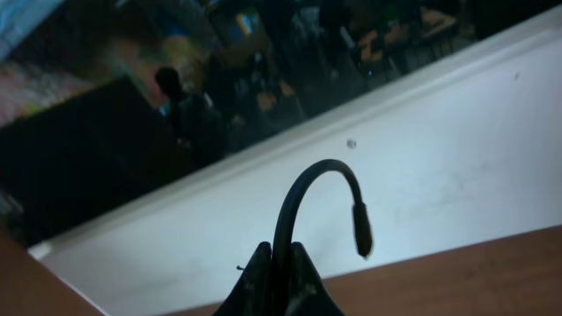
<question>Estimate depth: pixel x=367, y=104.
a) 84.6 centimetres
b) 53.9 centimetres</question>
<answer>b</answer>
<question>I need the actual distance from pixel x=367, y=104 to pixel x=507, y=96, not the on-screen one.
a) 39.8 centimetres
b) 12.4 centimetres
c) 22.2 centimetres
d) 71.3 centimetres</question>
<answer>c</answer>
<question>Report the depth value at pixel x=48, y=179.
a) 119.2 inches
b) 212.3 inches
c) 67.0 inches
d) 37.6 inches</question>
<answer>d</answer>
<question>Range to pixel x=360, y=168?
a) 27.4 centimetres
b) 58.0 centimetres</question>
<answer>b</answer>
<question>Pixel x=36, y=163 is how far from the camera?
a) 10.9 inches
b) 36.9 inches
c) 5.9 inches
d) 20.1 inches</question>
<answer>b</answer>
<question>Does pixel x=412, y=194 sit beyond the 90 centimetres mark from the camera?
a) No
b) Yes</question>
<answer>a</answer>
